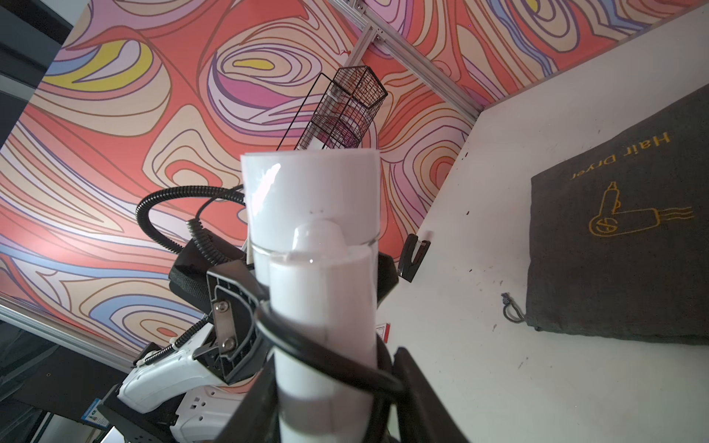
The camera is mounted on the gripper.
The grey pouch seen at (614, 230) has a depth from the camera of 11.0 inches.
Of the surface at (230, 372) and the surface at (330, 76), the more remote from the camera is the surface at (330, 76).
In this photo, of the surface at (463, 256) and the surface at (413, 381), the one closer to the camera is the surface at (413, 381).
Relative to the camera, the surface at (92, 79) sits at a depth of 22.7 inches.
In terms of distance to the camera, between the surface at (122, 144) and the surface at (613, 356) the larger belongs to the surface at (122, 144).
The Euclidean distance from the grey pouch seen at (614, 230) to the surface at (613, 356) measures 5.1 inches.
